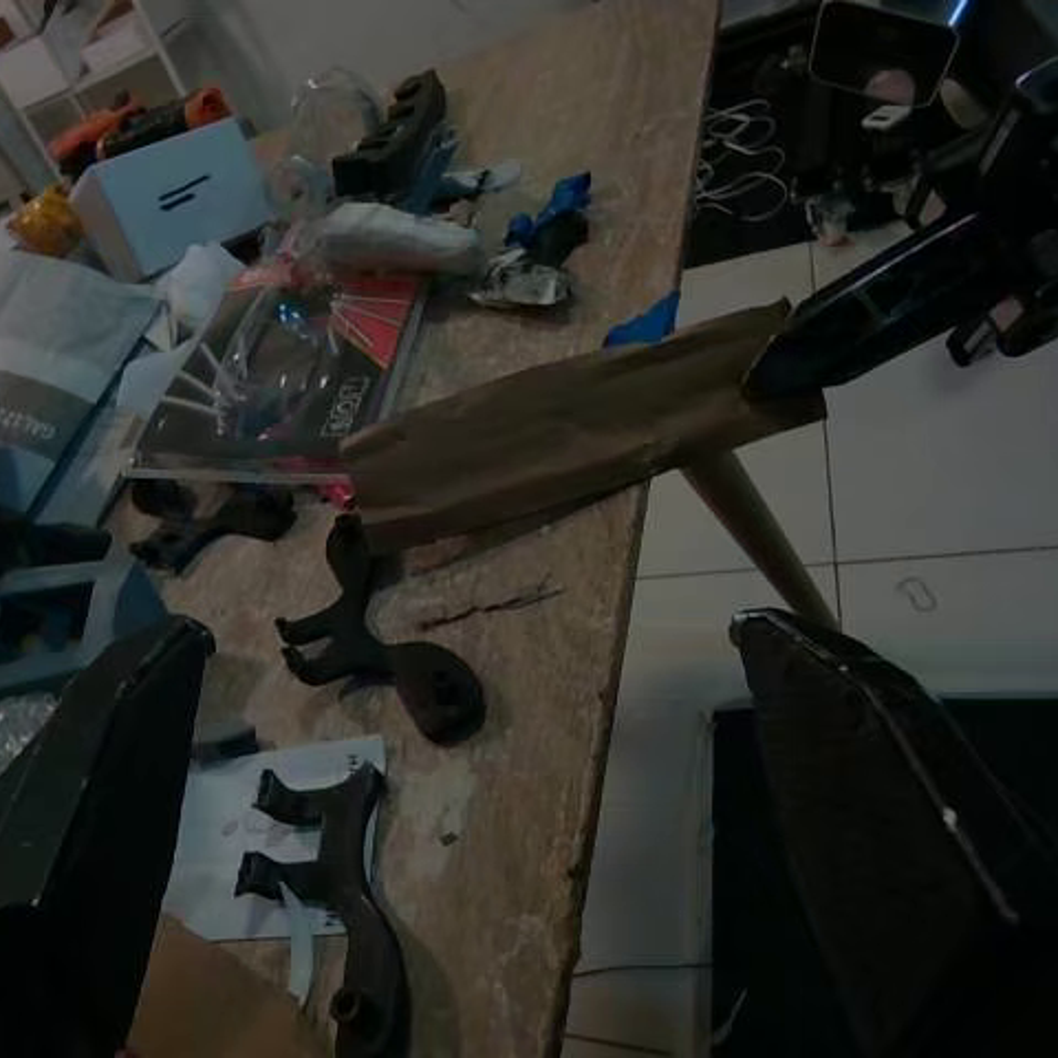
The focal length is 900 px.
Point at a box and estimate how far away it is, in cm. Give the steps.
Pixel: (188, 188)
Edges: (88, 236), (255, 160)
Size in pixels = sqrt((255 - 88)**2 + (236 - 160)**2) = 183 px
Actual size ~ 11.6 cm
Distance from the camera = focal length * actual size / size in pixels = 900 * 11.6 / 183 = 57.0 cm
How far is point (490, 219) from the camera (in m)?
0.48
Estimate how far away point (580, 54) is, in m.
0.59
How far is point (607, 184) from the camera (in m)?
0.45
